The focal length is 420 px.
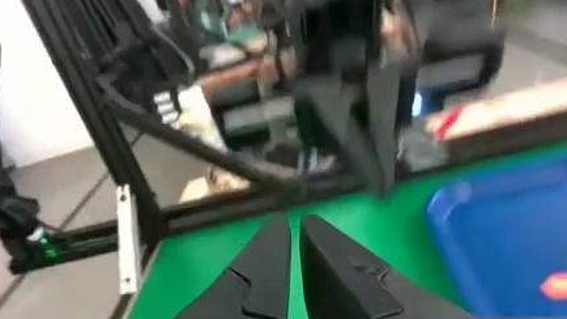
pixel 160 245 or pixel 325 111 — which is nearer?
pixel 325 111

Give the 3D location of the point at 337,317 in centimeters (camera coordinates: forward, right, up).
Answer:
(7.5, 0.9, -2.8)

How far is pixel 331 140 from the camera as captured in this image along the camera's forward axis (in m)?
0.219

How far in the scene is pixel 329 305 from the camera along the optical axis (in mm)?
79

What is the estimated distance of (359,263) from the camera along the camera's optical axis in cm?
7.7

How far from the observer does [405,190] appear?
0.570 meters

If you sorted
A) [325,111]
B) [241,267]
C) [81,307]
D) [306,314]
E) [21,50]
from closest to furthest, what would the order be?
1. [241,267]
2. [325,111]
3. [306,314]
4. [81,307]
5. [21,50]

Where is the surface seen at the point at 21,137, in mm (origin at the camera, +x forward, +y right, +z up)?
(4024, -2585, 213)

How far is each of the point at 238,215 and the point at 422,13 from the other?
0.438 meters

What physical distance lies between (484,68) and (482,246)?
23.9 cm

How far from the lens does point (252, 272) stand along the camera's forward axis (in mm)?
72

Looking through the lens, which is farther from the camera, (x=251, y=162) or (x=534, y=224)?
(x=251, y=162)

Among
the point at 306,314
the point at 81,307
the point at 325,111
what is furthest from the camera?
the point at 81,307

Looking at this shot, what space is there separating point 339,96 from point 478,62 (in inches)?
3.98

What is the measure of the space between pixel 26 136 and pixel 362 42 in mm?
4579

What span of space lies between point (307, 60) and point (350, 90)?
0.095 feet

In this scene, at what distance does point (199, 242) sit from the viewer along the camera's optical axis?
2.022ft

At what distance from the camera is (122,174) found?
61.3 centimetres

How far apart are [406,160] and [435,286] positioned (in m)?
0.226

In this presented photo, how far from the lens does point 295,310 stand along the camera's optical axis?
444 millimetres

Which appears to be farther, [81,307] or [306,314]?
[81,307]

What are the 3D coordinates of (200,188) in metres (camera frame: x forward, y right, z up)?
(0.750, -0.149, -0.052)

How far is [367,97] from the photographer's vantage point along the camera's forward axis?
22.8 cm
